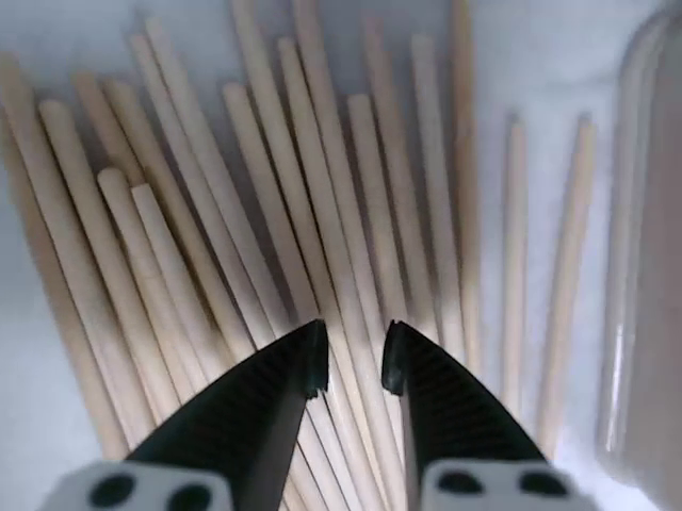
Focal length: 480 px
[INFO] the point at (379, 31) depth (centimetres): 12.6
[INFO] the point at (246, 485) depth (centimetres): 7.7
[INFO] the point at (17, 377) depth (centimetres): 13.2
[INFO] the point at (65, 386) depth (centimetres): 13.5
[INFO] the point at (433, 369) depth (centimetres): 10.8
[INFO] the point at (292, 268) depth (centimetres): 13.4
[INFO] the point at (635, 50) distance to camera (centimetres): 13.7
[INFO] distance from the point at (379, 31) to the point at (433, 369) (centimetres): 8.7
